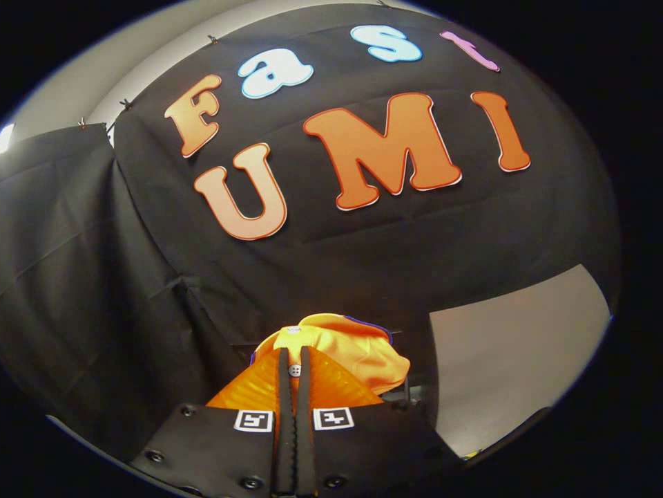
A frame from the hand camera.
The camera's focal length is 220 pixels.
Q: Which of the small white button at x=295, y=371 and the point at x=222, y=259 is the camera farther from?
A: the point at x=222, y=259
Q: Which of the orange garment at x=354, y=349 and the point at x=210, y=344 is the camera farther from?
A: the point at x=210, y=344
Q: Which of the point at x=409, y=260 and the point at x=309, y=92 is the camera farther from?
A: the point at x=409, y=260
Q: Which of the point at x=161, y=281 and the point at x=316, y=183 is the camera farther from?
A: the point at x=161, y=281
